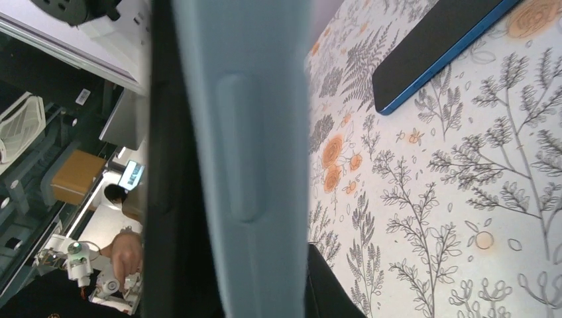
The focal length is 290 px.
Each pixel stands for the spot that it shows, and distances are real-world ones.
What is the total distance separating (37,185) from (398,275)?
11.577ft

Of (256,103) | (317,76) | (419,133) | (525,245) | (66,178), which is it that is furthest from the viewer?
(66,178)

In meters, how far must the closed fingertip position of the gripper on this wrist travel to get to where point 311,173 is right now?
0.269

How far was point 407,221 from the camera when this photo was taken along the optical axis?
19.4 cm

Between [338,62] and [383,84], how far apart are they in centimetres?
17.0

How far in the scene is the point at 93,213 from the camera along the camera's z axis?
2653 mm

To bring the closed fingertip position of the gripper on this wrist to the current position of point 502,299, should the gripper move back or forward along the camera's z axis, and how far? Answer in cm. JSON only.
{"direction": "forward", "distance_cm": 3.2}

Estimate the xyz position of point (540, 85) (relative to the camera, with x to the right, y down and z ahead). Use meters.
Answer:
(0.137, -0.041, 0.150)

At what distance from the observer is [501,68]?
0.574ft

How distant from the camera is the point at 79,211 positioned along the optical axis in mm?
2663

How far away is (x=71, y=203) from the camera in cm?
279.0

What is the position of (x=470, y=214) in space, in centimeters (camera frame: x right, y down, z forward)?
(10.4, 2.9, 15.6)

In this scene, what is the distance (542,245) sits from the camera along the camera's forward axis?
12.2cm

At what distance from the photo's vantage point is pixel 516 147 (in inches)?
5.82

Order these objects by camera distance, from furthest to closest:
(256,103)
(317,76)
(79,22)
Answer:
(317,76) > (79,22) > (256,103)

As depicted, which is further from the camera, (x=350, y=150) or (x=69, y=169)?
(x=69, y=169)

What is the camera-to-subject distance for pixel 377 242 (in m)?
0.212

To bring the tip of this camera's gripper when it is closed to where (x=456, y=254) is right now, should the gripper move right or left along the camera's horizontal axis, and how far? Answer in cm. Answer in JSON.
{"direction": "right", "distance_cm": 9.3}

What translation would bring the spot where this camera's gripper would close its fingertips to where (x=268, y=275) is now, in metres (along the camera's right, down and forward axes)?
(-0.004, -0.015, -0.047)

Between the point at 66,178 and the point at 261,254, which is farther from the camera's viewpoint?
the point at 66,178

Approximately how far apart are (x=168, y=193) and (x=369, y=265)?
19.1 cm

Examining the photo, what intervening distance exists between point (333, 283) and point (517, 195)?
127 mm

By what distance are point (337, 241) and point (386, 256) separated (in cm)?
6.4

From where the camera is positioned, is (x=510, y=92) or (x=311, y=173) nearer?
(x=510, y=92)

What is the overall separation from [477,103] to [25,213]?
3.696 m

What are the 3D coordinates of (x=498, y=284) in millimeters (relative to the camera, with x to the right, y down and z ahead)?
(101, 57, 131)

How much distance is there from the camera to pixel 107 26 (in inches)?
11.66
